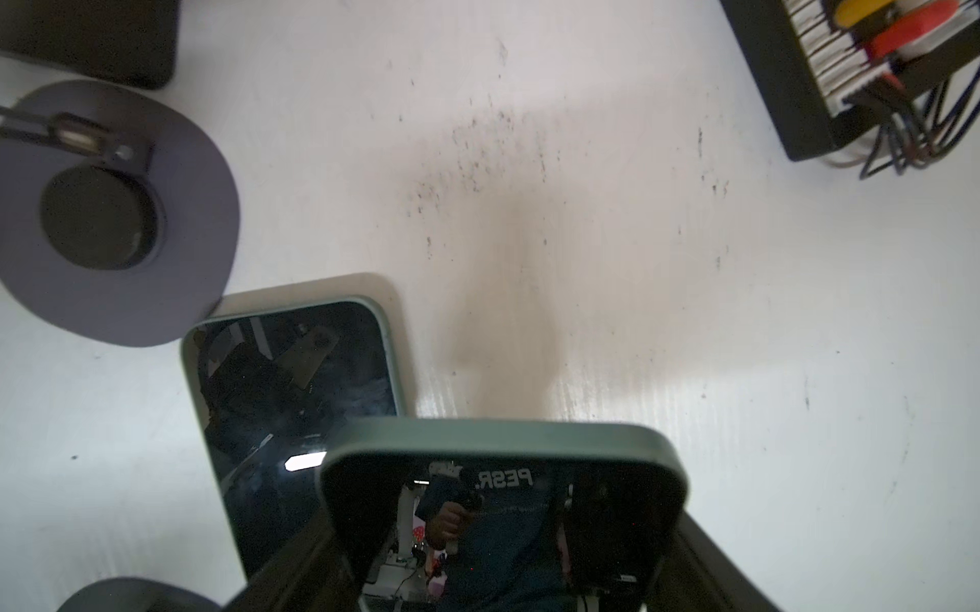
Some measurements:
what's the side-to-side gap from the fingers to the dark phone near (297, 381)
(in millimetres) Answer in JSON. Positive means right.
Answer:
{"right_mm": -77}
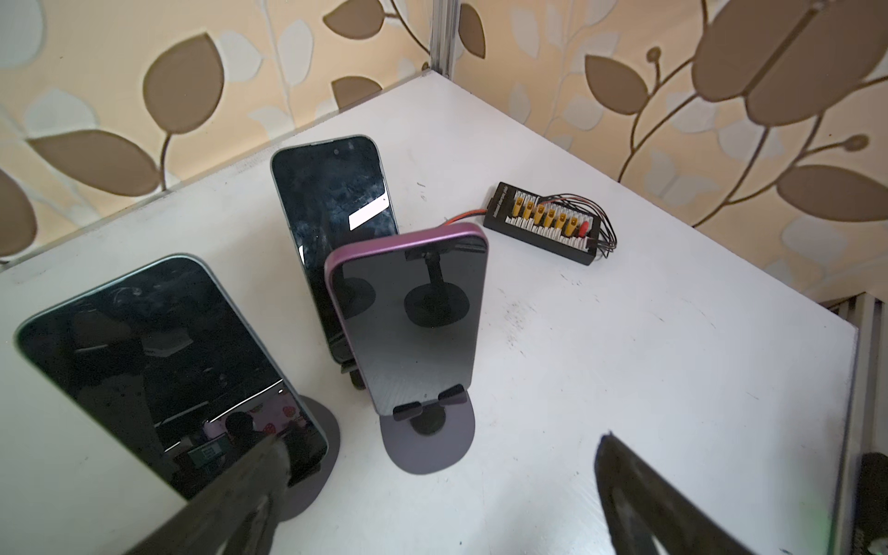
what's the side-to-side gap from the fingers to the purple phone near (414, 326)
(in millimetres) Answer in JSON. Use signs: + is right.
Answer:
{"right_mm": -15}
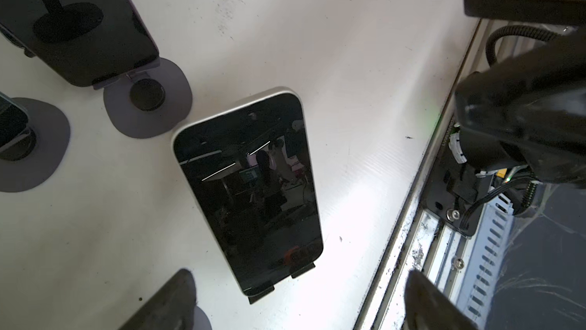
what's the side-to-side gap from the fingers to the phone
(in millimetres) Answer in JSON. Positive means right.
Answer:
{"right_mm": -30}
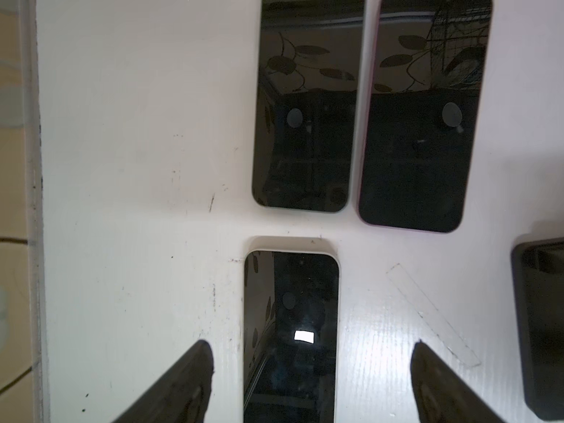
what's the side-to-side gap from the fingers to the flat phone near (291, 291)
(in millimetres) Answer in JSON. Use signs: + is right.
Answer:
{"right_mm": -15}
